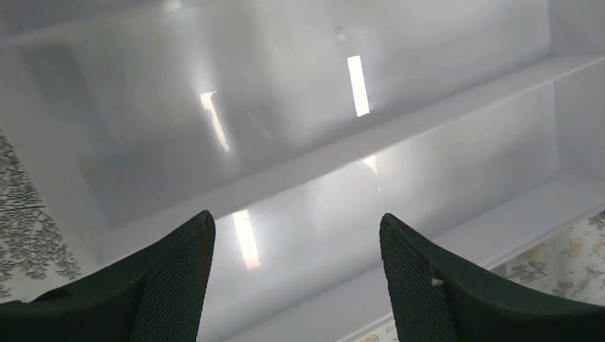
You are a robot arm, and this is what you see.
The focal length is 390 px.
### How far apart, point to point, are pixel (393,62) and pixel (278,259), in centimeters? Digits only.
11.9

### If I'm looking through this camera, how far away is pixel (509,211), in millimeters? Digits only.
254

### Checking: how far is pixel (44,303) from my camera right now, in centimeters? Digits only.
6.6

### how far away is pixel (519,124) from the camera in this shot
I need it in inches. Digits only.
9.4

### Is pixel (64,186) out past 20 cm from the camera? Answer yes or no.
No

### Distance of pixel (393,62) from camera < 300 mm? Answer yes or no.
Yes

